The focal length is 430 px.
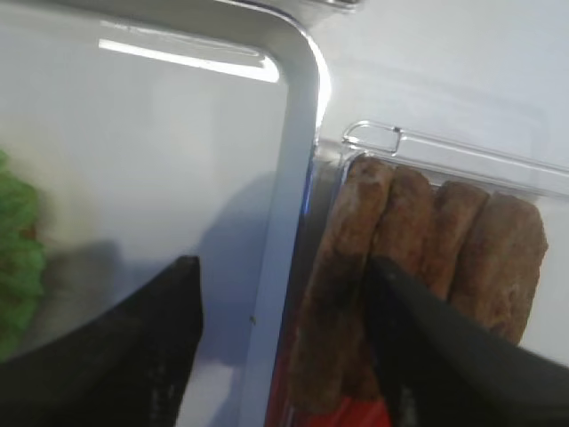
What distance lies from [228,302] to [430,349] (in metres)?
0.138

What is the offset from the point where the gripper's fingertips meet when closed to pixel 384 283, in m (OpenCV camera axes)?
(0.024, -0.005, -0.018)

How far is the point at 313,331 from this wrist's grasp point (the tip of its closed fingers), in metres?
0.025

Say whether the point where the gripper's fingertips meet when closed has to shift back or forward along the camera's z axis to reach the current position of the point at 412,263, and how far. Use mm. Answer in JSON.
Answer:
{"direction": "forward", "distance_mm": 37}

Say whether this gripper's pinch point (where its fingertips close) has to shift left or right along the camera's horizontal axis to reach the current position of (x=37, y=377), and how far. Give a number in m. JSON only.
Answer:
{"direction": "left", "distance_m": 0.034}

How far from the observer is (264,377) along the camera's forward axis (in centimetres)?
19.9

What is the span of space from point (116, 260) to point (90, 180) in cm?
3.6

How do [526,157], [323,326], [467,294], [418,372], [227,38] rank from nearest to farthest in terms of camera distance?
[418,372], [323,326], [467,294], [227,38], [526,157]

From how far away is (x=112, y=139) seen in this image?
0.603 feet

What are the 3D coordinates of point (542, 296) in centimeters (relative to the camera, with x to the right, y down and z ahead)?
(13.9, 5.3, 23.9)

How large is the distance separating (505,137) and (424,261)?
0.099m

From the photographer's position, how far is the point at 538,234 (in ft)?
0.604

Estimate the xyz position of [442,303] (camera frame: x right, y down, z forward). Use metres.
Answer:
(0.033, 0.022, 0.092)

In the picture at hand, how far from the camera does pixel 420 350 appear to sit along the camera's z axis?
0.268ft

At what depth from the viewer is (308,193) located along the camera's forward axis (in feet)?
0.580

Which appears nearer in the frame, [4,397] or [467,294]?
[4,397]

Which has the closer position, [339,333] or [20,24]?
[339,333]

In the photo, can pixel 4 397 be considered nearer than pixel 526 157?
Yes

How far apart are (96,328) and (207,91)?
0.130 metres

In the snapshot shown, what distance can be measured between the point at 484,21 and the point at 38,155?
0.211 m

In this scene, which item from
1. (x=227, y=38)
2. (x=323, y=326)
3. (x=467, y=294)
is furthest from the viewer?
(x=227, y=38)

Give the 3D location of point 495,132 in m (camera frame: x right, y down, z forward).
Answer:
(0.105, -0.034, 0.220)

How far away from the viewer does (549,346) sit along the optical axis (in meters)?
0.244

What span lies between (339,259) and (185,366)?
5.6 centimetres

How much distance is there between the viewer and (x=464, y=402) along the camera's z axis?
62mm

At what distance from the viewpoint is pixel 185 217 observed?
19.3cm

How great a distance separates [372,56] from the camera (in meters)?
0.203
